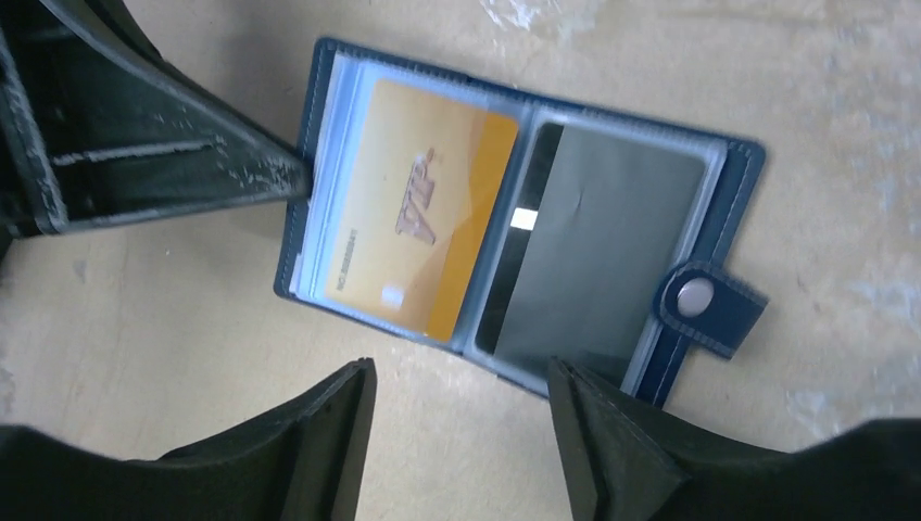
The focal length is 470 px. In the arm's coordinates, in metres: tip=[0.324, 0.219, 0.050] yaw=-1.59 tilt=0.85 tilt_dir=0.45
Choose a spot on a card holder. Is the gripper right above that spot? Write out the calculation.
Card holder: at (503, 219)
Where the gripper would land: (500, 332)
Error right in the picture ≈ 0.002 m
Error up in the picture ≈ 0.041 m
Picture right, in the arm's axes = (cos(yaw), sin(yaw)) = (cos(-1.59), sin(-1.59)) = (-0.019, -1.000)
Picture up, in the arm's axes = (-sin(yaw), cos(yaw)) = (1.000, -0.019)
Move = error right · picture right + error up · picture up = 0.002 · (-0.019, -1.000) + 0.041 · (1.000, -0.019) = (0.041, -0.003) m
Goal = tip + move = (0.324, 0.219) + (0.041, -0.003) = (0.365, 0.216) m
Distance to move = √(0.041² + (-0.003)²) = 0.041 m
Lined up (within 0.02 m)? 0.041 ≥ 0.02, so no
